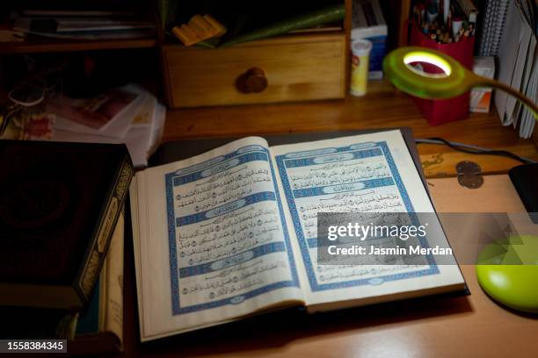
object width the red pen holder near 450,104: 0.078 m
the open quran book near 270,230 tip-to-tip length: 0.320 m
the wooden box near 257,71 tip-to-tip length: 0.227 m
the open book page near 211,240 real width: 0.176 m
